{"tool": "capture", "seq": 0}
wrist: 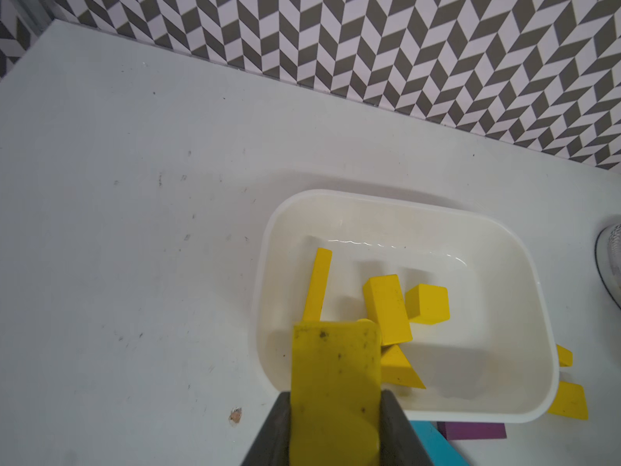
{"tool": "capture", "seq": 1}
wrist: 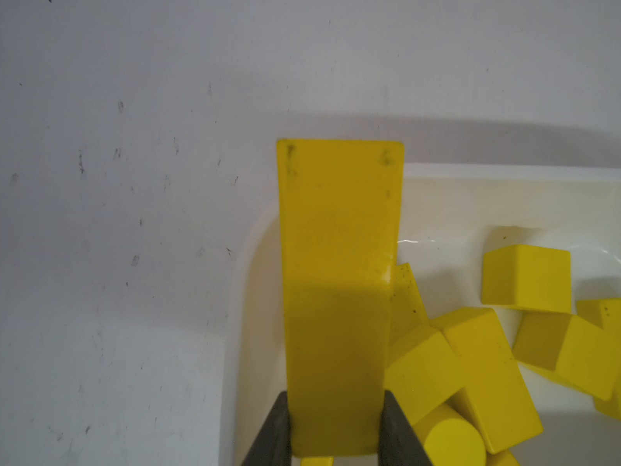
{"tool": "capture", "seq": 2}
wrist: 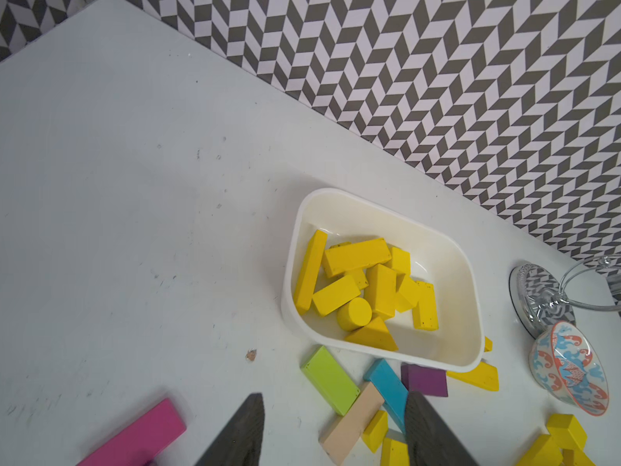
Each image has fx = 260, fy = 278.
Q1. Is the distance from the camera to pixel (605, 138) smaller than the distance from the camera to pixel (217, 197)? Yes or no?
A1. No

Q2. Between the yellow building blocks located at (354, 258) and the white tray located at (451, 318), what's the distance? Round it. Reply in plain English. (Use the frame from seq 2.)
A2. The distance from the yellow building blocks located at (354, 258) to the white tray located at (451, 318) is 16 centimeters.

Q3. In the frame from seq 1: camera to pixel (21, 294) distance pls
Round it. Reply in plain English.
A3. Pixel (21, 294) lies at roughly 16 centimeters from the camera.

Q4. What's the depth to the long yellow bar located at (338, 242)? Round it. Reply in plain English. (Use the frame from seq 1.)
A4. In camera coordinates, the long yellow bar located at (338, 242) has a depth of 7 centimeters.

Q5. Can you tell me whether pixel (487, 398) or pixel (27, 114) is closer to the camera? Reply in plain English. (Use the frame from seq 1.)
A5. When pixel (487, 398) and pixel (27, 114) are compared by distance to the camera, the closer is pixel (487, 398).

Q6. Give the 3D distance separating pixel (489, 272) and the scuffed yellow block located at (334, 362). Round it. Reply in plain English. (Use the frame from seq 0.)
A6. The Euclidean distance from pixel (489, 272) to the scuffed yellow block located at (334, 362) measures 28 centimeters.

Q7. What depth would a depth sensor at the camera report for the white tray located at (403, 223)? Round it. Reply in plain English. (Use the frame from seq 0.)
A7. From the lens, the white tray located at (403, 223) is about 27 centimeters away.

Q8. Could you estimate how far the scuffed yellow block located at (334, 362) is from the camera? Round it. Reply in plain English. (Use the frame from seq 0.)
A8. The distance between the lens and the scuffed yellow block located at (334, 362) is 8 centimeters.

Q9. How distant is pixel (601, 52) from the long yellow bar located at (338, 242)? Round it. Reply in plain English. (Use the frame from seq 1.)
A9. Between the long yellow bar located at (338, 242) and pixel (601, 52), the distance is 29 centimeters.

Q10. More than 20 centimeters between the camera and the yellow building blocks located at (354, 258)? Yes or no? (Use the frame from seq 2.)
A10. Yes

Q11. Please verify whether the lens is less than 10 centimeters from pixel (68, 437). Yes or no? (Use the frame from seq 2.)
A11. No

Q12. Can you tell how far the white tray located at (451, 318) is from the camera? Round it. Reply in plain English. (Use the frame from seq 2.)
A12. The camera sees the white tray located at (451, 318) at a depth of 34 centimeters.

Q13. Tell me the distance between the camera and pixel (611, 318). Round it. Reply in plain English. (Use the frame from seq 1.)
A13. As far as I can tell, pixel (611, 318) is 14 centimeters from the camera.

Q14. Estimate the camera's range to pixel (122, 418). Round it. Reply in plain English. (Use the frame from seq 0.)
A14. Seen from the camera, pixel (122, 418) lies at a depth of 20 centimeters.

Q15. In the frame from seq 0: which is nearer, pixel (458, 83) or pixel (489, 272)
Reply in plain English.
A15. Comparing how far pixel (458, 83) and pixel (489, 272) are from the camera, the nearer is pixel (489, 272).

